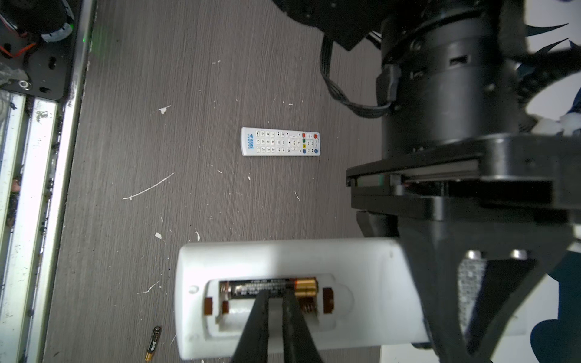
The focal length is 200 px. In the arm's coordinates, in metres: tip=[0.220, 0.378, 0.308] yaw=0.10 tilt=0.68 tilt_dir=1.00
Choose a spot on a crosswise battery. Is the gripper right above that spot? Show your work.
Crosswise battery: at (248, 287)
Spot straight below the gripper: (274, 299)
Error right in the picture ~ -0.011 m
Error up in the picture ~ 0.005 m
Picture right, in the arm's axes = (cos(yaw), sin(yaw)) = (cos(0.10), sin(0.10)) = (0.995, 0.100)
Picture up, in the arm's axes = (-sin(yaw), cos(yaw)) = (-0.100, 0.995)
Move = error right * picture right + error up * picture up = -0.011 * (0.995, 0.100) + 0.005 * (-0.100, 0.995) = (-0.011, 0.004) m
Goal = tip + move = (0.220, 0.378) + (-0.011, 0.004) = (0.209, 0.382) m
Length of the move = sqrt((-0.011)**2 + 0.004**2) = 0.012 m
Lined up (within 0.02 m)? 0.012 < 0.02, so yes
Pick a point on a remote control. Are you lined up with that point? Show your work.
Remote control: at (283, 257)
Spot straight below the gripper: (274, 299)
Error right in the picture ~ 0.005 m
Error up in the picture ~ 0.018 m
Picture right, in the arm's axes = (cos(yaw), sin(yaw)) = (cos(0.10), sin(0.10)) = (0.995, 0.100)
Picture up, in the arm's axes = (-sin(yaw), cos(yaw)) = (-0.100, 0.995)
Move = error right * picture right + error up * picture up = 0.005 * (0.995, 0.100) + 0.018 * (-0.100, 0.995) = (0.003, 0.018) m
Goal = tip + move = (0.220, 0.378) + (0.003, 0.018) = (0.223, 0.396) m
Length of the move = sqrt(0.003**2 + 0.018**2) = 0.018 m
Lined up (within 0.02 m)? 0.018 < 0.02, so yes
